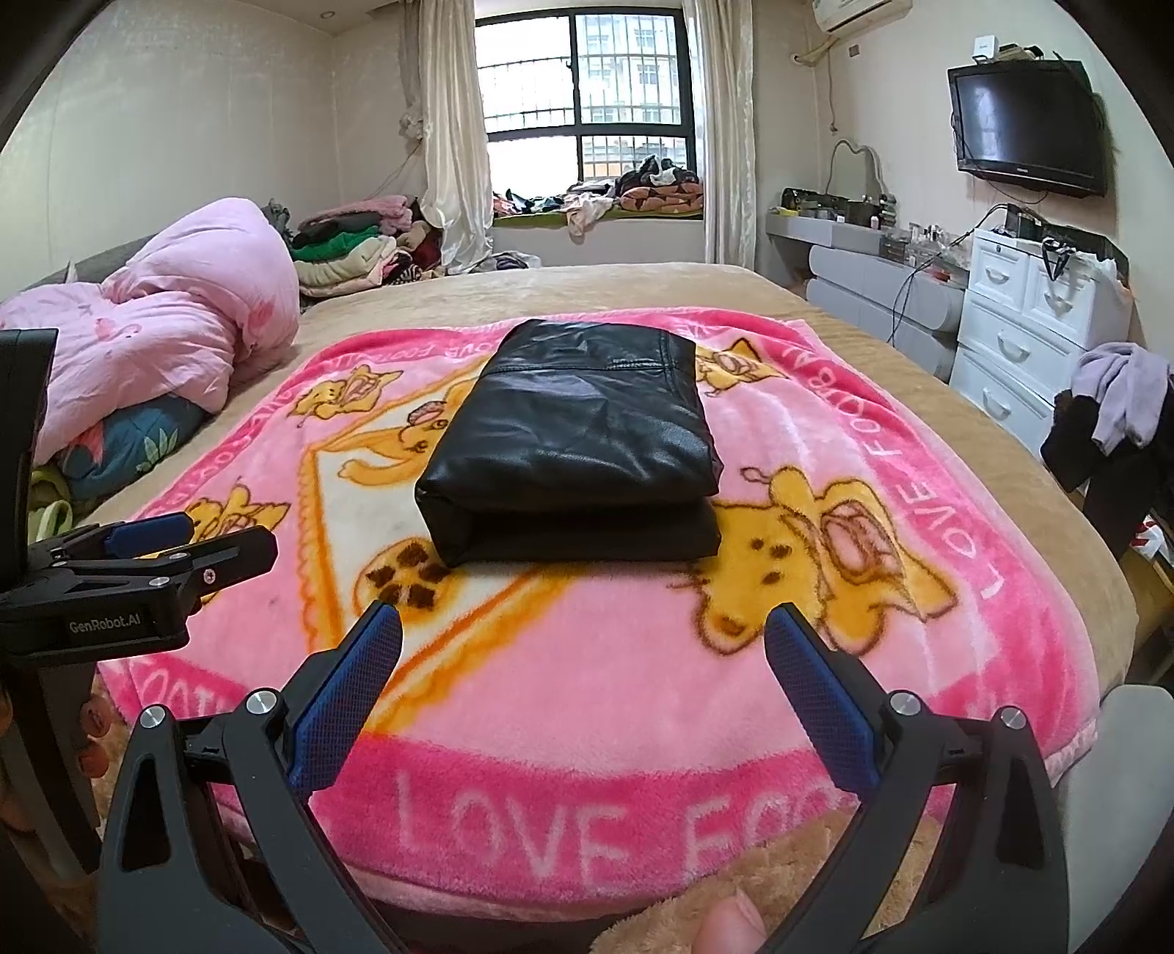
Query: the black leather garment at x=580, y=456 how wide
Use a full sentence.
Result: The black leather garment at x=580, y=456 measures 19.0 centimetres across.
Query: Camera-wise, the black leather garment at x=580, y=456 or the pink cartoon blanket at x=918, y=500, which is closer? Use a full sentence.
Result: In this photo, of the black leather garment at x=580, y=456 and the pink cartoon blanket at x=918, y=500, the one closer to the camera is the black leather garment.
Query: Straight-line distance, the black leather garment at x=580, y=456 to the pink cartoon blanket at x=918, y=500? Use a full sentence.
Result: The actual distance between the black leather garment at x=580, y=456 and the pink cartoon blanket at x=918, y=500 is close to 31.2 centimetres.
